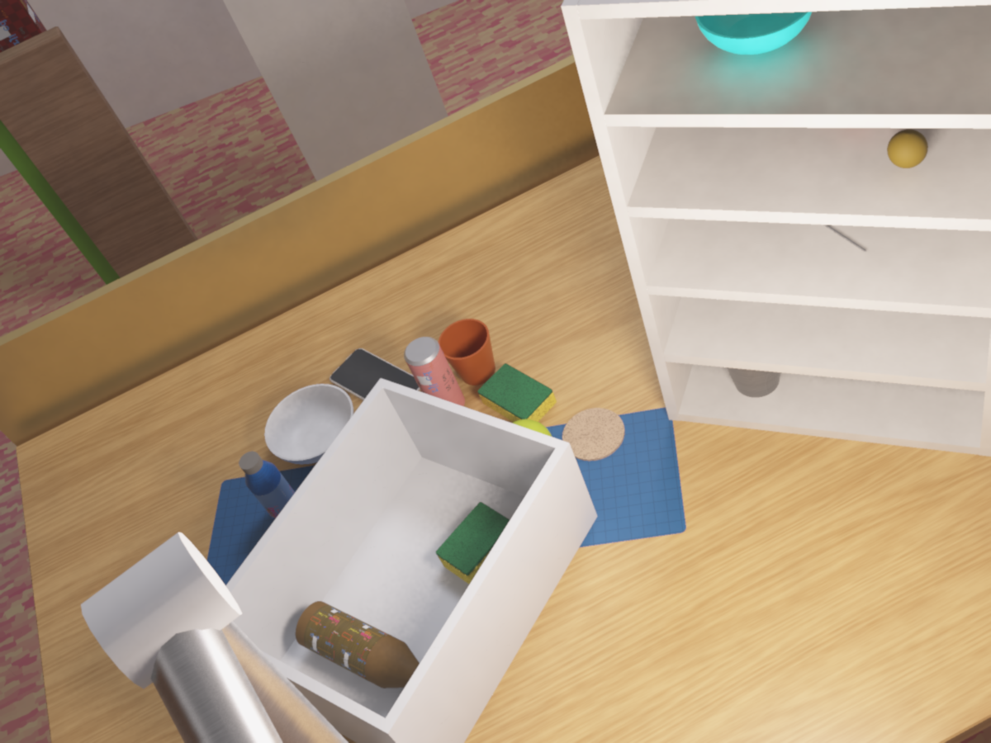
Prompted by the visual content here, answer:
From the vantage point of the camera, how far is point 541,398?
5.249 ft

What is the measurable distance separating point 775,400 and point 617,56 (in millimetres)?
557

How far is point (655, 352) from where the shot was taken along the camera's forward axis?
144.2cm

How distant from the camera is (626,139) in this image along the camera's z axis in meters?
1.225

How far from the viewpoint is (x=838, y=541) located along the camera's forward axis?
1371 mm

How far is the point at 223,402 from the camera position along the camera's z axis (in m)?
1.815

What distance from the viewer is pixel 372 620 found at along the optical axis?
1478 mm

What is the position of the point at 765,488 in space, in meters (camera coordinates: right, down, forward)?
(0.348, 0.151, 1.446)

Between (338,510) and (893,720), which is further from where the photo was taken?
(338,510)

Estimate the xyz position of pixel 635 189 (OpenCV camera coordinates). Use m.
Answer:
(0.158, -0.205, 1.262)

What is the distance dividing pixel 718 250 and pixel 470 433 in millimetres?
396

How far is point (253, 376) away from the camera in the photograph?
6.021 ft

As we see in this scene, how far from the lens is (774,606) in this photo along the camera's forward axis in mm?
1342

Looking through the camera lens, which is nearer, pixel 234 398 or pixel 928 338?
pixel 928 338

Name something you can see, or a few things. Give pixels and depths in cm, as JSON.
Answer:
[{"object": "sponge", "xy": [471, 541], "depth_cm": 146.5}, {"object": "bowl", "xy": [308, 423], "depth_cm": 172.8}]

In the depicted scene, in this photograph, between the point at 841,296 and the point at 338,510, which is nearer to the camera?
the point at 841,296

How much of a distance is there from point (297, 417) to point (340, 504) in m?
0.273

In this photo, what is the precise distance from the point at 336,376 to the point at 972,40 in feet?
3.434
